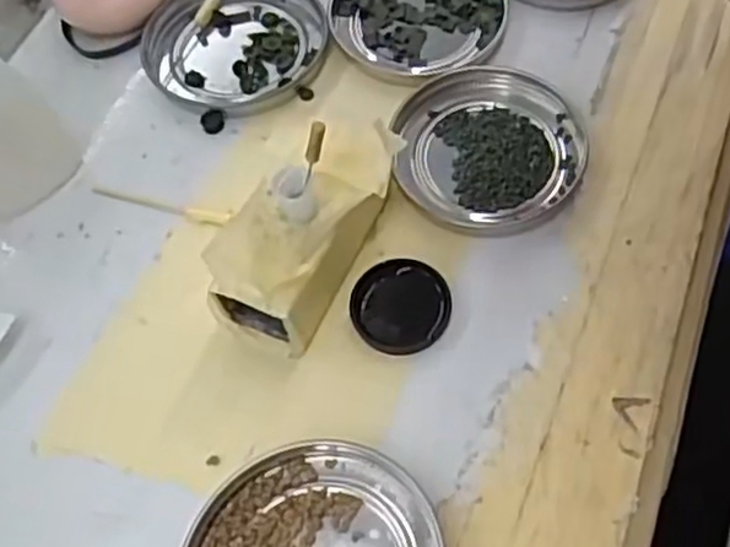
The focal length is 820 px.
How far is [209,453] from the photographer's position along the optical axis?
0.950 feet

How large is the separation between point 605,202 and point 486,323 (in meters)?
0.070

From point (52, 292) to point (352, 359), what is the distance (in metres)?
0.116

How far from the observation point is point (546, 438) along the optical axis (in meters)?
0.277

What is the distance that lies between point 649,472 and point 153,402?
0.171 meters

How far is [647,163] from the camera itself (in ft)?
1.052

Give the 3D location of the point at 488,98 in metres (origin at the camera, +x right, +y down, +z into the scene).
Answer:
(0.054, -0.075, 0.342)

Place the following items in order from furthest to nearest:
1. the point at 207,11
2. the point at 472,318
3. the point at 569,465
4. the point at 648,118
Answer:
the point at 207,11 > the point at 648,118 > the point at 472,318 > the point at 569,465

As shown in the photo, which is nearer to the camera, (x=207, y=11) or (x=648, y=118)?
(x=648, y=118)

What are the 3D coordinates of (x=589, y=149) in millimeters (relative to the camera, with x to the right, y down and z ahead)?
(94, -52, 330)

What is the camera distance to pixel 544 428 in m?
0.279

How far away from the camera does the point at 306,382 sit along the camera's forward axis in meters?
0.295

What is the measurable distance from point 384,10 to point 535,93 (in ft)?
0.275

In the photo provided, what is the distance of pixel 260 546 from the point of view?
27.1cm

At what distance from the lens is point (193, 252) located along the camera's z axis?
32.6 cm

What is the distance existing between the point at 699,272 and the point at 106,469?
0.220 meters

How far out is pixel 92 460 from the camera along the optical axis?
0.960 ft

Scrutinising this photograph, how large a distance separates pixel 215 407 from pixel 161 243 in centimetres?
7.2

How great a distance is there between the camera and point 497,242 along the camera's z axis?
0.313 metres

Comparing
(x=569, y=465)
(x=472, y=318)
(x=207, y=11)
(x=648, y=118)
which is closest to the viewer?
(x=569, y=465)

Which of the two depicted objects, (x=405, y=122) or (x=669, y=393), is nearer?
(x=669, y=393)

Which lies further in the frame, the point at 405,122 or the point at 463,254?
the point at 405,122

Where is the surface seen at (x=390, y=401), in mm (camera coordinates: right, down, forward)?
(11, 44, 290)
